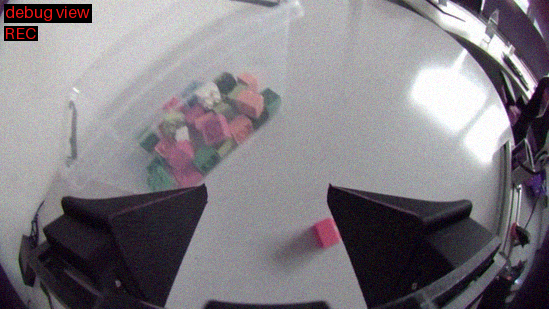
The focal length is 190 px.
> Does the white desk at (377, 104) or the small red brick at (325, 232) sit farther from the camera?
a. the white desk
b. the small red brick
a. the white desk
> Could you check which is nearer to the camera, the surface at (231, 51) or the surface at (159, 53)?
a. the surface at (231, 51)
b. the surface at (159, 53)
a. the surface at (231, 51)
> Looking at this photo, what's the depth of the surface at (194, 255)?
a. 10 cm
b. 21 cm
b. 21 cm
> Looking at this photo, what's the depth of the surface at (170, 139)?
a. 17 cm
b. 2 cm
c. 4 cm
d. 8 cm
a. 17 cm
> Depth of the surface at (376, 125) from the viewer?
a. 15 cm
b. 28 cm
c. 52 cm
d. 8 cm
b. 28 cm
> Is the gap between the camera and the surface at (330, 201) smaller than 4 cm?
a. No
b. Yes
a. No
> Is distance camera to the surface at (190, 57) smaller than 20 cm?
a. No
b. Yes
b. Yes
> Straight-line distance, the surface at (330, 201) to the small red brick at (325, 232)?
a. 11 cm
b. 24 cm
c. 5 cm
a. 11 cm
